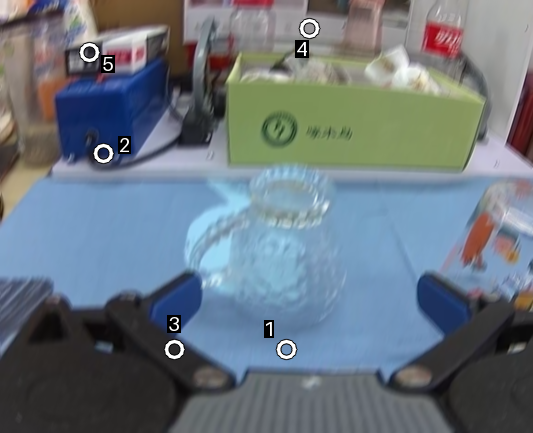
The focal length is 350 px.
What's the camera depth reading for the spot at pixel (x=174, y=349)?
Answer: 2.8in.
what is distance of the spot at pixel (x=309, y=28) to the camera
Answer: 20.5in.
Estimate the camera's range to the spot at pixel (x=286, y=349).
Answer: 7.9in.
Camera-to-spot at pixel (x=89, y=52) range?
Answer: 13.4in.
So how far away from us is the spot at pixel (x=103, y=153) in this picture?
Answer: 14.0in.
